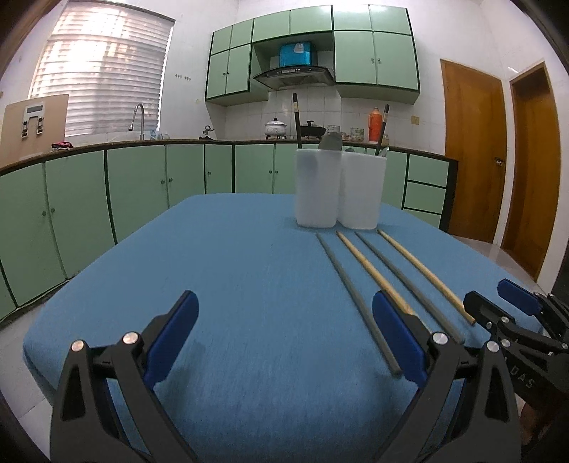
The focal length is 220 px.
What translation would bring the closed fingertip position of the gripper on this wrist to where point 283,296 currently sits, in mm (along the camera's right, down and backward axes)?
(-1, 16, -45)

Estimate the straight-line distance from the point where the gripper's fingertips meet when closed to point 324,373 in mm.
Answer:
55

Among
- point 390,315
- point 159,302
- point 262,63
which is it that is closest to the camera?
point 390,315

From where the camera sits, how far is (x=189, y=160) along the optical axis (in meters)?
1.595

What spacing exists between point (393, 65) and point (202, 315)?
222.7 cm

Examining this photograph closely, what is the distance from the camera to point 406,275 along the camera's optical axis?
20.9cm

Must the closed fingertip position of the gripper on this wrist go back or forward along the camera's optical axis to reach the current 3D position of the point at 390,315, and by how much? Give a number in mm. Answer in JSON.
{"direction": "back", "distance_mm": 41}

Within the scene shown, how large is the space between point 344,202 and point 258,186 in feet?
6.183

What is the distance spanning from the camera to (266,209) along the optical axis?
1.491 feet

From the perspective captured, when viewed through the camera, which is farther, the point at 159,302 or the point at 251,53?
the point at 251,53

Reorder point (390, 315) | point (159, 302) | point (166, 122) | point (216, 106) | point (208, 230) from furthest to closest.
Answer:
point (216, 106) > point (166, 122) > point (208, 230) > point (159, 302) > point (390, 315)

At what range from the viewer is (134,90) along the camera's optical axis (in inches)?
51.83

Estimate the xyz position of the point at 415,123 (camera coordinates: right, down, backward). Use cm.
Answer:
(137.1, -118.0, -181.2)

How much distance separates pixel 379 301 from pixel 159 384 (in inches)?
5.10

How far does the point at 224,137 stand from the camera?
8.801 feet

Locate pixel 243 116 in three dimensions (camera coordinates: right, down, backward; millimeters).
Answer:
(-554, -1533, -2533)

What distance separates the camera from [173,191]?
1.506 metres

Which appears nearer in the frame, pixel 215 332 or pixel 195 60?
pixel 215 332

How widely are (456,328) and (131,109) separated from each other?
2.308 meters

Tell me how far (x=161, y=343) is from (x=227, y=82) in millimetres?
2701

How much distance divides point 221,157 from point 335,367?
7.083 ft

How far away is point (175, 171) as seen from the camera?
1480 millimetres

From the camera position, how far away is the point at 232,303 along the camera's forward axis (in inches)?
6.43

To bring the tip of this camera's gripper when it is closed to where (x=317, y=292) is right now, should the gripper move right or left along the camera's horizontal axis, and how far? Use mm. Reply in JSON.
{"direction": "right", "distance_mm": 27}

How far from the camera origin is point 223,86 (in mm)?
2034

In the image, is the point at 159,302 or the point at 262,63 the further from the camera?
the point at 262,63

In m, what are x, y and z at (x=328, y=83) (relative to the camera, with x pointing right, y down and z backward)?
(0.462, -1.658, -1.963)
